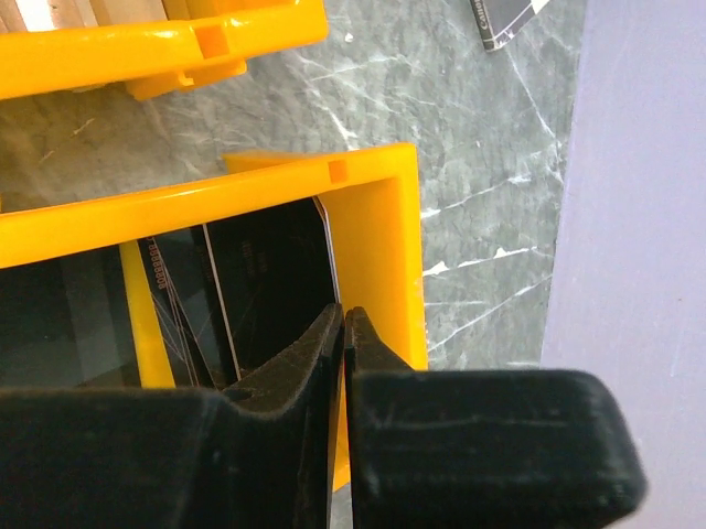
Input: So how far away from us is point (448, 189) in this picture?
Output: approximately 0.285 metres
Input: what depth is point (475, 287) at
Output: approximately 0.329 metres
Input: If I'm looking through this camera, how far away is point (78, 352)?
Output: approximately 0.162 metres
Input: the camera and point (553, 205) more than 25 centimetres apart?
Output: yes
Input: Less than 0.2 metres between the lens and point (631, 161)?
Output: no
